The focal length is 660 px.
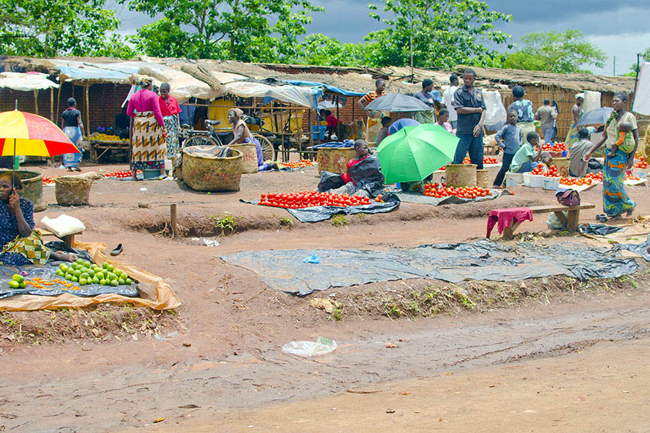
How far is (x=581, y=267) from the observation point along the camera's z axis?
24.5 feet

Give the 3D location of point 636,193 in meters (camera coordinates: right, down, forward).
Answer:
(6.15, -0.46, 12.98)

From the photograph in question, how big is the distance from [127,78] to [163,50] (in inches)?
499

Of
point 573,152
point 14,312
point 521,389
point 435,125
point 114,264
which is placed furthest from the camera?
point 573,152

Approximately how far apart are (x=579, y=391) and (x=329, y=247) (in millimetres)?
4427

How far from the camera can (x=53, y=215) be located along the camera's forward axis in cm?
880

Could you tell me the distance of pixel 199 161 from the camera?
1123 centimetres

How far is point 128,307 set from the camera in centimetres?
571

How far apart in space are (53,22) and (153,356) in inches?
873

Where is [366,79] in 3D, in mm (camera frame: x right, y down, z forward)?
(1362, -4488, 21562)

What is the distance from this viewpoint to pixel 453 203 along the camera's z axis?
11.0 meters

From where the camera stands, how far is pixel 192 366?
16.4 feet

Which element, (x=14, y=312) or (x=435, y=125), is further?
(x=435, y=125)

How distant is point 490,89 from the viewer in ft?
73.3

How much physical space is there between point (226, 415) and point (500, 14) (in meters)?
32.5

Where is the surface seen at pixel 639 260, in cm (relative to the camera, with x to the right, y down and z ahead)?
(376, 53, 786)

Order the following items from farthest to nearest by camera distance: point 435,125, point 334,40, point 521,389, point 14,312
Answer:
1. point 334,40
2. point 435,125
3. point 14,312
4. point 521,389

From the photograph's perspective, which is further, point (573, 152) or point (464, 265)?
point (573, 152)

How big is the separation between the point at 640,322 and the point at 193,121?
15.0 m

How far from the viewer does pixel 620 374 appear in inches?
177

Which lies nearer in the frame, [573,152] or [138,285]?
[138,285]

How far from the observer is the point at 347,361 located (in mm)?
5234

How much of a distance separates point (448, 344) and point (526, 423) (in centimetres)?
221
